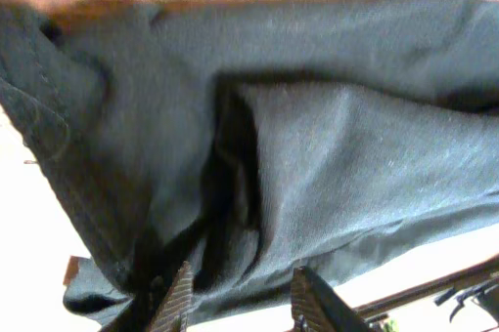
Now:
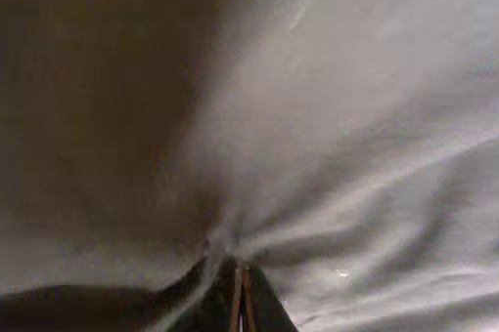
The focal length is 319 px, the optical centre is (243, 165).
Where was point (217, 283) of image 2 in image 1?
on the gripper
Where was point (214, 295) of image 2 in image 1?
on the gripper
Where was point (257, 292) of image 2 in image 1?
on the gripper
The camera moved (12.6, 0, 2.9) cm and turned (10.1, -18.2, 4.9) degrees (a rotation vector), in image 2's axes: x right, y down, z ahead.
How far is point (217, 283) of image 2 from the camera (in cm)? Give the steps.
Same point in image 1: it moves with the camera, so can't triangulate
Estimated depth: about 7.7 cm
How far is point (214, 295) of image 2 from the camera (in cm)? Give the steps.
Same point in image 1: it moves with the camera, so can't triangulate
Estimated depth: about 7.0 cm
